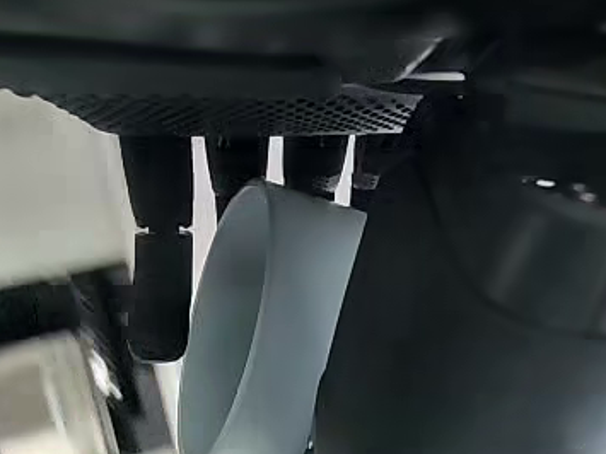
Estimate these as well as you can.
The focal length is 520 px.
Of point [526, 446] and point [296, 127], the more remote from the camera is point [296, 127].
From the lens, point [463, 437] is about 6.7 cm away.
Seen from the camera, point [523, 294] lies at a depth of 5.8 cm.
